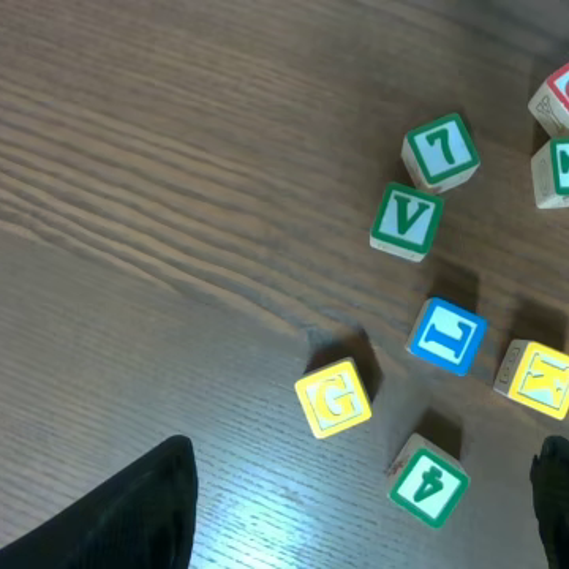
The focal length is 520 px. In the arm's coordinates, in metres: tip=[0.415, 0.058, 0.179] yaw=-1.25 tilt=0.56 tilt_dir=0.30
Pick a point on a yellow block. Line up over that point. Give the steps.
Yellow block: at (331, 388)
Where the gripper would land: (353, 388)
Error right in the picture: about -0.010 m
Error up in the picture: about 0.000 m
Picture right, in the arm's axes = (cos(yaw), sin(yaw)) = (cos(-1.25), sin(-1.25)) = (0.315, -0.949)
Picture up, in the arm's axes = (-sin(yaw), cos(yaw)) = (0.949, 0.315)
Move = error right * picture right + error up * picture up = -0.010 * (0.315, -0.949) + 0.000 * (0.949, 0.315) = (-0.003, 0.009) m
New position = tip + move = (0.415, 0.058) + (-0.003, 0.009) = (0.412, 0.067) m
Distance to move = sqrt((-0.003)^2 + 0.009^2) = 0.009 m
Already lined up (within 0.02 m)? 0.009 < 0.02, so yes
